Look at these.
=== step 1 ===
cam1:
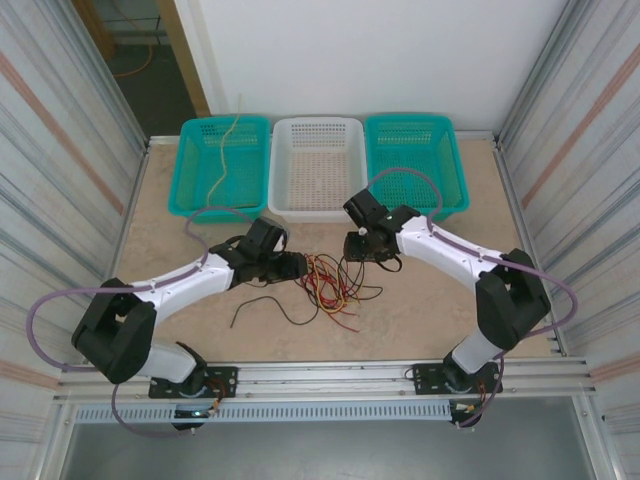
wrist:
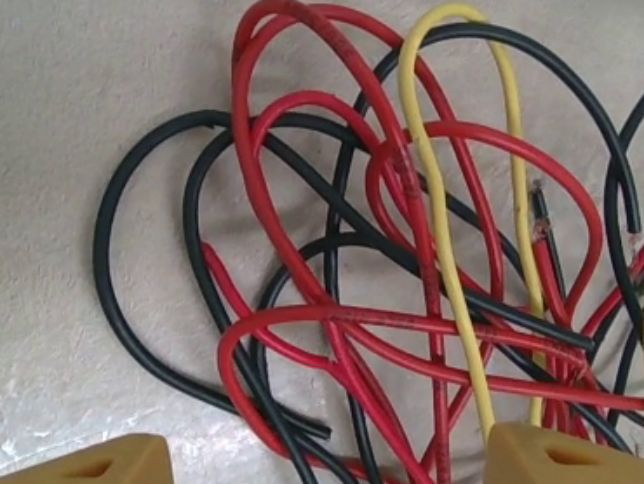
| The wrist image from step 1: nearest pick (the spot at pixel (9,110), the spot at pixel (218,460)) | spot at pixel (9,110) |
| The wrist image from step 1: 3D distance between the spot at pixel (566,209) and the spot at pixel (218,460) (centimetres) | 12.3 |
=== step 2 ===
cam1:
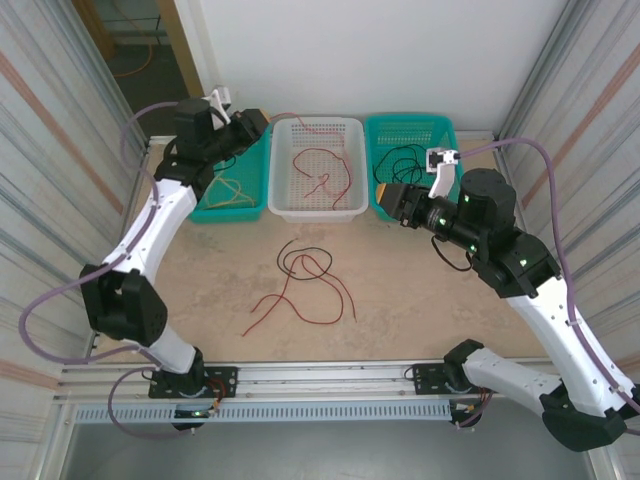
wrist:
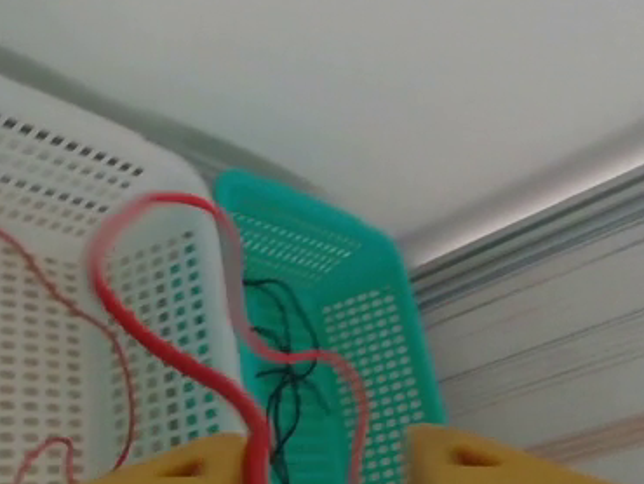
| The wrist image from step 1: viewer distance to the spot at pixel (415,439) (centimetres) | 18.8 |
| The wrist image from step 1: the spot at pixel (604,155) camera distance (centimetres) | 21.0 |
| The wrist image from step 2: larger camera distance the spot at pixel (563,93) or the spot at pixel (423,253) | spot at pixel (423,253) |
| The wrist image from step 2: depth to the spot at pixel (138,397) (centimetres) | 45.4 |
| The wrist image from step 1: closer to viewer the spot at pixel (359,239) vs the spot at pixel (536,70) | spot at pixel (359,239) |
